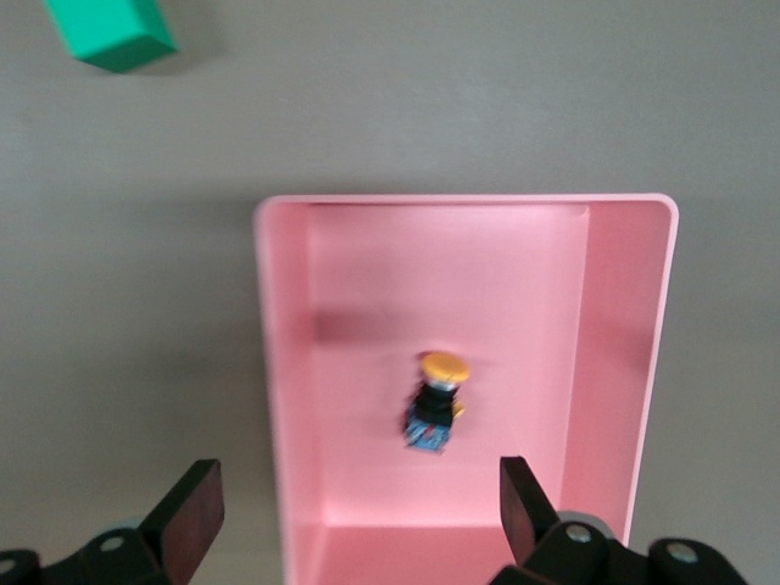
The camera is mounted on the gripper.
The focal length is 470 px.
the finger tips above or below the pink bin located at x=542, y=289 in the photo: below
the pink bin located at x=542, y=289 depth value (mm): 383
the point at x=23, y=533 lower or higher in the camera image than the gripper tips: lower
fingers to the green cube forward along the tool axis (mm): 155
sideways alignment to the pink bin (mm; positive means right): 135
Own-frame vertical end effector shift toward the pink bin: up
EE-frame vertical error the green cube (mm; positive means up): 205
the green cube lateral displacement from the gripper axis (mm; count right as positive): -162
